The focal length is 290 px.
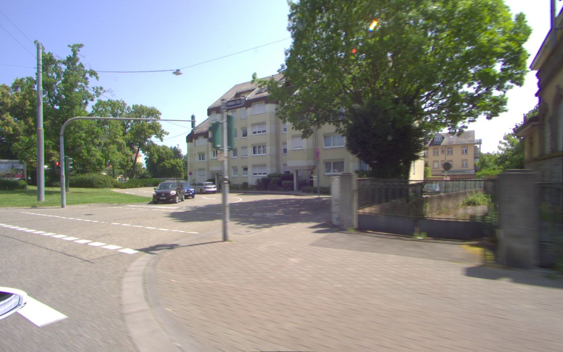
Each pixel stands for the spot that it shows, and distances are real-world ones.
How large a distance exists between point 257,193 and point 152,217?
20.4 metres

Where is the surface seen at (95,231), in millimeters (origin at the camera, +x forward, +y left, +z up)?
(9044, 5862, -1516)

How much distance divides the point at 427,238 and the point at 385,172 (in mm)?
7991

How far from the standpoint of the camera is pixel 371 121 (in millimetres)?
13416

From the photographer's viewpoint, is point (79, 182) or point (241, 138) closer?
point (241, 138)

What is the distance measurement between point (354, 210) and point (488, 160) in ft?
158

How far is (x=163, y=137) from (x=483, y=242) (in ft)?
248

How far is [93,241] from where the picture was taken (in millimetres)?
7625

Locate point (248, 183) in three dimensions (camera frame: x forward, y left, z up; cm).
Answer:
(3890, 453, -25)

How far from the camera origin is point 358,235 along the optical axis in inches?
296

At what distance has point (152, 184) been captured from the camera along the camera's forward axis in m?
65.2

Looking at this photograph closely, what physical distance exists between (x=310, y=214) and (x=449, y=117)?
45.0ft

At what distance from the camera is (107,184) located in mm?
53615

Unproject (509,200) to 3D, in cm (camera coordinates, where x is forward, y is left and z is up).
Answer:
(452, -358, -29)

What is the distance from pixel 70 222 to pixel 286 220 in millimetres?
8453

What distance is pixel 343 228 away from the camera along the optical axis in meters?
8.11

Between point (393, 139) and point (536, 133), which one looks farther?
point (536, 133)

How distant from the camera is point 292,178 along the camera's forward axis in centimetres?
3506

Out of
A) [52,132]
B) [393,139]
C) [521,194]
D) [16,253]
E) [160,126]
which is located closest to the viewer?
[521,194]

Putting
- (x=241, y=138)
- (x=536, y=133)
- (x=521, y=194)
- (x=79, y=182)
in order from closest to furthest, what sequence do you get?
(x=521, y=194)
(x=536, y=133)
(x=241, y=138)
(x=79, y=182)

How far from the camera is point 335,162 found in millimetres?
30654

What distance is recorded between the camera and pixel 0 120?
41.1m

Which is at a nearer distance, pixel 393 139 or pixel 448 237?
pixel 448 237
